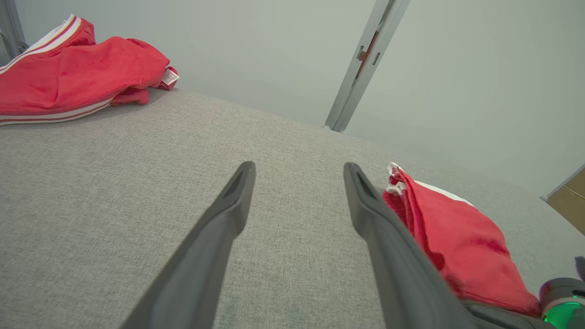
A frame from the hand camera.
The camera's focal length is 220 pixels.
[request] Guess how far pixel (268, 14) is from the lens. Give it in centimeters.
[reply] 58.5 cm
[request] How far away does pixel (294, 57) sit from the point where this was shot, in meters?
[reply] 0.644 m
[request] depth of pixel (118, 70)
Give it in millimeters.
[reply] 287 mm
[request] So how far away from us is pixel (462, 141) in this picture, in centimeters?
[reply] 78.1 cm
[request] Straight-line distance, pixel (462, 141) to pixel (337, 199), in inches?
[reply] 29.5 in
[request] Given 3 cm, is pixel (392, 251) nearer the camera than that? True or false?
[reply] false
